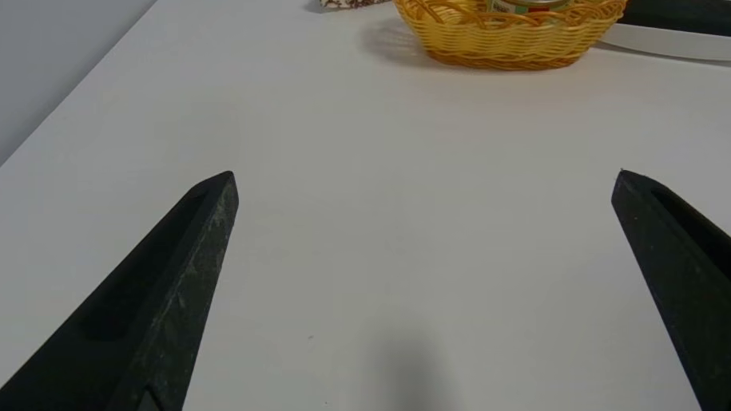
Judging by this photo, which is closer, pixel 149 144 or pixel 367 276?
pixel 367 276

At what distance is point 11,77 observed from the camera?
359mm

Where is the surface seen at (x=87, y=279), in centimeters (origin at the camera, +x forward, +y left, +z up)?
(26.6, 14.1, -3.8)

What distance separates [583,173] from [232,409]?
9.18 inches

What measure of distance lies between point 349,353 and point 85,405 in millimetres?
167

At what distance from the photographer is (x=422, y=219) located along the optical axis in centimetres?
28.5

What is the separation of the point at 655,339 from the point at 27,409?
0.763ft

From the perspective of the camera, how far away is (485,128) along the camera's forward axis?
13.60 inches

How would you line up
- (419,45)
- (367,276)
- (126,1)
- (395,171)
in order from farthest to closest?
(126,1), (419,45), (395,171), (367,276)

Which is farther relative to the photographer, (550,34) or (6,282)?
(550,34)

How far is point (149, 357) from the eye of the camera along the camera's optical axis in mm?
76

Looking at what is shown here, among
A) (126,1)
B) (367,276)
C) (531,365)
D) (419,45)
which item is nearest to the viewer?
(531,365)

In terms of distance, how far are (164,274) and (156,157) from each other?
278 mm

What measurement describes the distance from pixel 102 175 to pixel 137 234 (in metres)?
0.068

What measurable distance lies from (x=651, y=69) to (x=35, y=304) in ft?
1.439

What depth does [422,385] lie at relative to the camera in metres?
0.212

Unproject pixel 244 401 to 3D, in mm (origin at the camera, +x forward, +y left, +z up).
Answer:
(212, 49, -80)

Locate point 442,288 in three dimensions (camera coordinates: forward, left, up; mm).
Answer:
(249, -37, -40)

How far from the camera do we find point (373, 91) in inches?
15.25

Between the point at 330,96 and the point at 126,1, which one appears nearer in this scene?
the point at 330,96

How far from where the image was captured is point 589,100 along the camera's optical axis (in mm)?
366

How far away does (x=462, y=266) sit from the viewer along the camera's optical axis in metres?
0.258

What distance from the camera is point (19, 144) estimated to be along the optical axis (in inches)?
14.56
